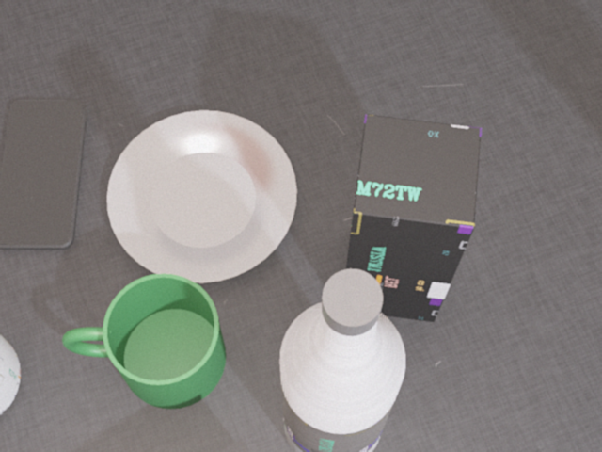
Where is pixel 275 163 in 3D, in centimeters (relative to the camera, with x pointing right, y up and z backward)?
(-2.2, 5.3, -83.4)

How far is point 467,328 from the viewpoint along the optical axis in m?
0.791

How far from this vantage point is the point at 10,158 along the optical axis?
0.840 m

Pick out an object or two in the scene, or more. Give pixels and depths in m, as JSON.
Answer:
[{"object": "bottle", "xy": [340, 368], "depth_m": 0.540}, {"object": "mug", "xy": [160, 340], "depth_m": 0.782}]

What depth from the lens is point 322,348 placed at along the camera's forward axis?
0.539 metres

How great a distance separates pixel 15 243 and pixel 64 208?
49 millimetres

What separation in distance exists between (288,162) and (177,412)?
0.749 ft

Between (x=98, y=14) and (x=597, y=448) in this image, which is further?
(x=98, y=14)

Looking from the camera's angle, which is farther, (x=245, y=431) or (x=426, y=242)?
(x=245, y=431)

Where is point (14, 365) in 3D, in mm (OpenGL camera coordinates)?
(-221, -108, -754)

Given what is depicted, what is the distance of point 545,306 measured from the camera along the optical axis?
798 millimetres

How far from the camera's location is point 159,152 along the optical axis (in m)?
0.841

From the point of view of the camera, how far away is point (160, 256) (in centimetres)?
80.2

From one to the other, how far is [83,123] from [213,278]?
18.9 centimetres

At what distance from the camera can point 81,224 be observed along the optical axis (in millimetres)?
825

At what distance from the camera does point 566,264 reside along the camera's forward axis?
2.666 feet

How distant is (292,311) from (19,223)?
240 millimetres

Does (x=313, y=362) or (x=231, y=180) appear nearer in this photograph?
(x=313, y=362)
